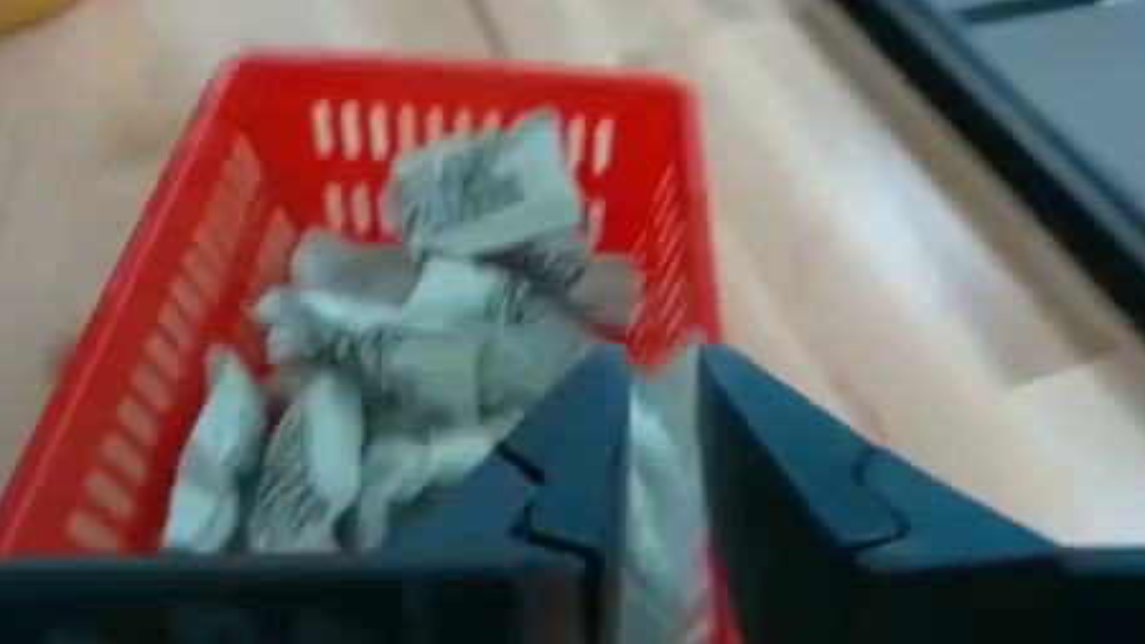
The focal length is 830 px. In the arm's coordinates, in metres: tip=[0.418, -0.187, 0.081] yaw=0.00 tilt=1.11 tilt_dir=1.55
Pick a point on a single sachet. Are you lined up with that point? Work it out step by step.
Single sachet: at (660, 520)
Going straight down, the gripper lands at: (655, 495)
Offset right in the picture: about 0.000 m
Offset up in the picture: about -0.004 m
Picture right, in the arm's axes = (cos(yaw), sin(yaw)) = (cos(0.00), sin(0.00)) = (1.000, 0.000)
Picture up, in the arm's axes = (-sin(yaw), cos(yaw)) = (0.000, 1.000)
Move = offset right * picture right + offset up * picture up = 0.000 * (1.000, 0.000) + (-0.004) * (0.000, 1.000) = (0.000, -0.004) m
New position = tip + move = (0.418, -0.187) + (0.000, -0.004) = (0.418, -0.191) m
Distance to move = sqrt(0.000^2 + (-0.004)^2) = 0.004 m
Lined up (within 0.02 m)? 0.004 < 0.02, so yes
